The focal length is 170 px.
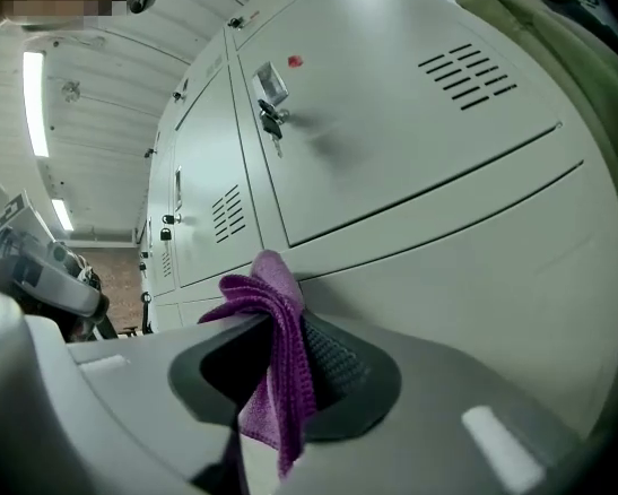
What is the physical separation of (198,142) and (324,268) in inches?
13.61

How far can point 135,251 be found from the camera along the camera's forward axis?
319.0cm

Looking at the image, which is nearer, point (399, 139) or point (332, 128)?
point (399, 139)

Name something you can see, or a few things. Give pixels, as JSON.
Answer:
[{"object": "purple cloth", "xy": [270, 287]}]

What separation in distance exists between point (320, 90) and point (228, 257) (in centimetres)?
22.1

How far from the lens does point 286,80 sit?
0.502 ft

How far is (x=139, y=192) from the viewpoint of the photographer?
2121 millimetres

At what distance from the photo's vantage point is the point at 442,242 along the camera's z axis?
9.9 centimetres

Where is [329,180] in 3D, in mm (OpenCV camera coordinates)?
(18, -56, 136)

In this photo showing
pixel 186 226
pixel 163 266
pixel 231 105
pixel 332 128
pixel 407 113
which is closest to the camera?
pixel 407 113

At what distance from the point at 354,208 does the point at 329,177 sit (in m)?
0.034

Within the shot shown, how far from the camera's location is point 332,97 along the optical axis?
5.04 inches

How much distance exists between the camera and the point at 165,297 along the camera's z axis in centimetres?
36.1

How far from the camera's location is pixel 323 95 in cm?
13.2

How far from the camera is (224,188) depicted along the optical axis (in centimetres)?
21.0

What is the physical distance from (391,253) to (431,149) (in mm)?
79

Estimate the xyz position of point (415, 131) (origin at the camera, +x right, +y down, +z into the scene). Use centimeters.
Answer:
(8.1, -8.2, 10.0)

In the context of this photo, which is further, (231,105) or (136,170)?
(136,170)
